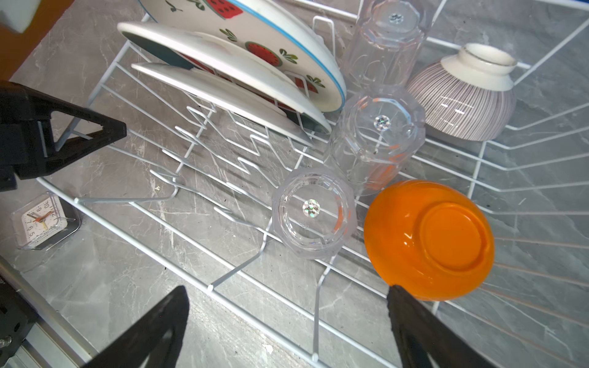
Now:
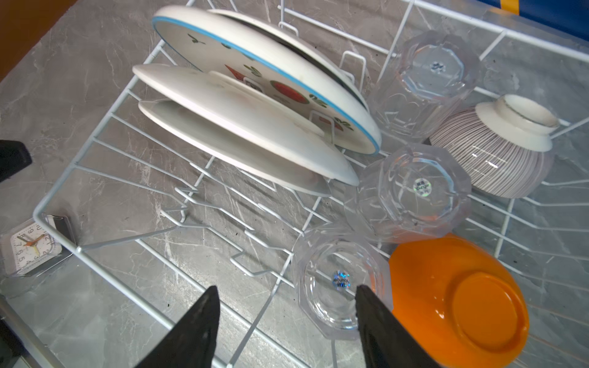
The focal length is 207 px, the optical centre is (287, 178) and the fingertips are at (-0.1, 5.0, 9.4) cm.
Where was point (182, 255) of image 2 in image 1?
[176, 223]
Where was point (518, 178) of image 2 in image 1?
[481, 119]
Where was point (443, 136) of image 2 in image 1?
[413, 90]
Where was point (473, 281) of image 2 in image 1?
[438, 211]
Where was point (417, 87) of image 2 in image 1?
[376, 36]
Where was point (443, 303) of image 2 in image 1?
[411, 233]
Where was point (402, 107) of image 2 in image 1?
[369, 66]
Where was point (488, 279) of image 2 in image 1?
[452, 208]
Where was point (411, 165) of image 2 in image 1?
[372, 105]
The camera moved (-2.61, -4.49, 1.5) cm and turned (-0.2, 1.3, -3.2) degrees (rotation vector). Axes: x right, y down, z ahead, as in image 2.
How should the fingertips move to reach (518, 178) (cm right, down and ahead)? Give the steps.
Match in image 1: (481, 119)
Lens distortion: small, but non-square pixels can throw off triangulation
Estimated depth ≈ 18.7 cm
Right of the camera = (x − centre x) × depth ÷ focal length = (518 − 287) × 18.7 ÷ 207 = 20.9 cm
Down from the camera = (y − centre y) × depth ÷ focal length = (178 − 178) × 18.7 ÷ 207 = 0.0 cm
From the fingertips = (right, down, depth) − fingertips = (20.9, 0.0, 18.7) − (-0.1, 5.0, 9.4) = (21.0, -5.0, 9.3) cm
Would the fingertips close on that exact spot? no
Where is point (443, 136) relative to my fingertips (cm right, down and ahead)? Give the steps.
Match in image 1: (413, 90)
Lens distortion: small, but non-square pixels can throw off triangulation
Estimated depth ≈ 22.2 cm
Right of the camera ≈ 16.8 cm
Down from the camera ≈ -4.2 cm
From the fingertips = (right, down, depth) − fingertips = (16.8, -4.2, 22.2) − (-0.1, 5.0, 9.4) = (16.9, -9.2, 12.8) cm
Would the fingertips close on that exact spot? no
